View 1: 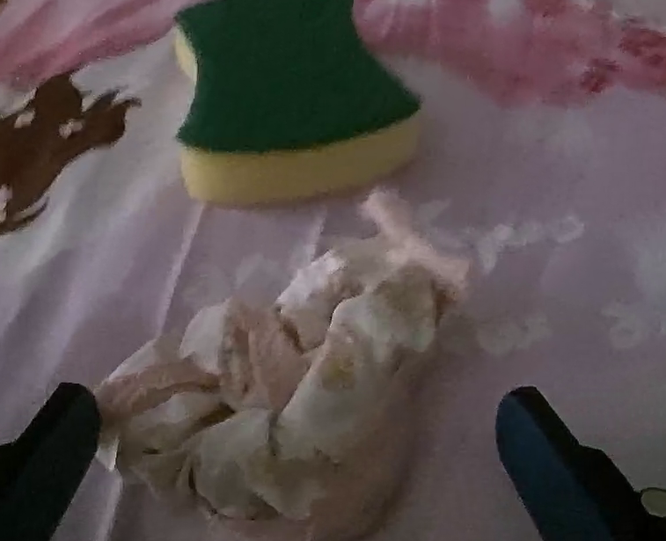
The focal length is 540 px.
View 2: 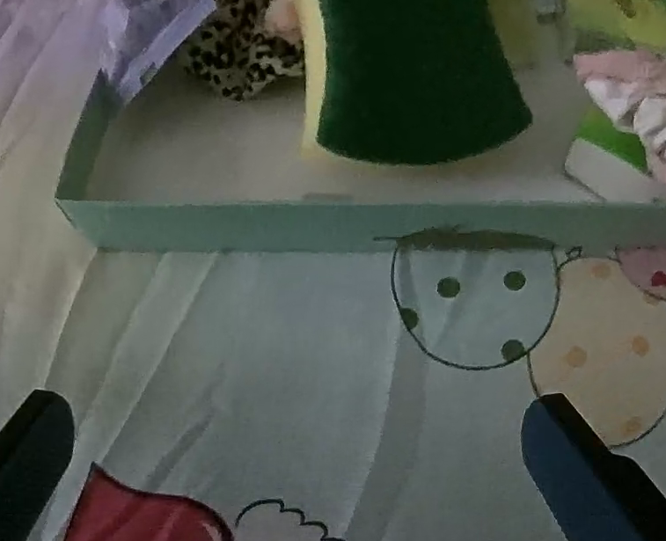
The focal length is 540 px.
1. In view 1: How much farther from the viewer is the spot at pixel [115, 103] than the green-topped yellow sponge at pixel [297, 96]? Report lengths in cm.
4.3 centimeters.
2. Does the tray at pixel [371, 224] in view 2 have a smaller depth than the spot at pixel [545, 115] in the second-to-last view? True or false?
True.
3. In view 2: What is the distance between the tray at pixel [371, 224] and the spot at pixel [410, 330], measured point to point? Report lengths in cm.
3.4 centimeters.
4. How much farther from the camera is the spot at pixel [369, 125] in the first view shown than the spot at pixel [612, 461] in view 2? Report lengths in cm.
7.3 centimeters.
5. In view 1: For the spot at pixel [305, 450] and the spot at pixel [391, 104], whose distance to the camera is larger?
The spot at pixel [391, 104].
